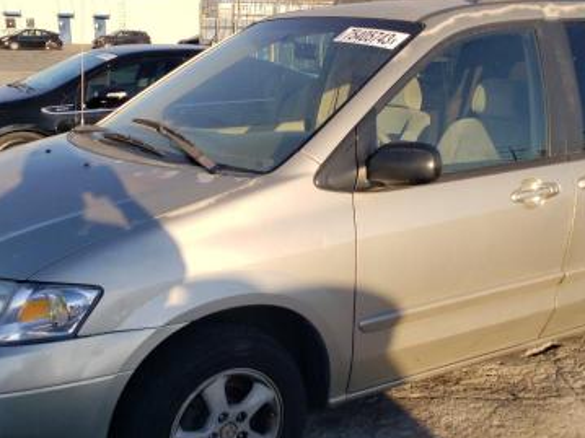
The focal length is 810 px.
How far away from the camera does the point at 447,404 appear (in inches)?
150

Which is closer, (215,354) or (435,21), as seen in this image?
(215,354)

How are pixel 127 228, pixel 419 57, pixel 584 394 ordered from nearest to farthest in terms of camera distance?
pixel 127 228 → pixel 419 57 → pixel 584 394

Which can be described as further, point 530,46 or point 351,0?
point 351,0

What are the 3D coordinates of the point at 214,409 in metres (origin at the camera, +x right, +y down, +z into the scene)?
(-0.27, 0.66, 2.80)

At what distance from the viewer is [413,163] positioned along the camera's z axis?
9.69ft

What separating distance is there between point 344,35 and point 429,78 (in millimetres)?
469

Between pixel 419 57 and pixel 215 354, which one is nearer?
pixel 215 354

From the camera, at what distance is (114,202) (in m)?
2.90

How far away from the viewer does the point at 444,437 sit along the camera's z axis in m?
3.50

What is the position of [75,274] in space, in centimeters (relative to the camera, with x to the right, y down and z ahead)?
(-67, 17, 253)

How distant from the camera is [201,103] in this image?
378 centimetres

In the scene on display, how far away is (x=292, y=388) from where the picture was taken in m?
2.97

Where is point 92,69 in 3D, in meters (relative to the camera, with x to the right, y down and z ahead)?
(-1.94, -1.44, 8.08)

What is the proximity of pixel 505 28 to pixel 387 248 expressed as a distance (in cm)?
118

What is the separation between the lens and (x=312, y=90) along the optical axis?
3.45 m

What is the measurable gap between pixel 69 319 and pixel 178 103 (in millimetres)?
1607

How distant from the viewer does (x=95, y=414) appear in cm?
255

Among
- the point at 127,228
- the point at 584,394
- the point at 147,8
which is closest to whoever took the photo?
the point at 127,228

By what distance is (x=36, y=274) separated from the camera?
2541 millimetres

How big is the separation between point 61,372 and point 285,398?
0.86m

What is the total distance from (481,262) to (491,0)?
3.86 feet

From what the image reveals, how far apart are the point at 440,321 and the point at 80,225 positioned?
149 centimetres
